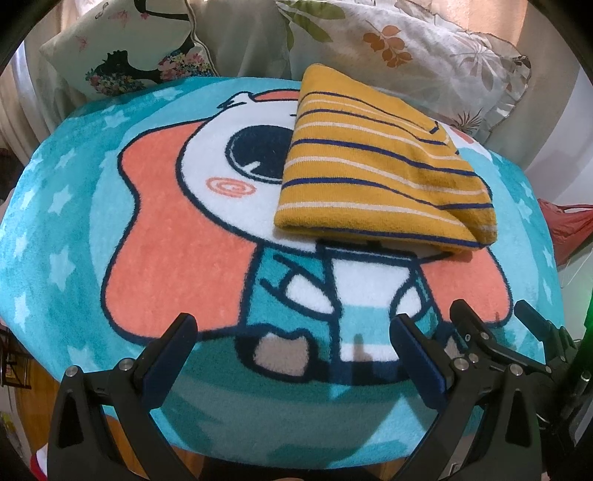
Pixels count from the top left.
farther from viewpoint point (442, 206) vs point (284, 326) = point (442, 206)
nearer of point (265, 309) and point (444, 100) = point (265, 309)
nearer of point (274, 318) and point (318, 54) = point (274, 318)
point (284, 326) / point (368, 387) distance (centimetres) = 8.0
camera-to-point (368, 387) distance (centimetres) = 14.2
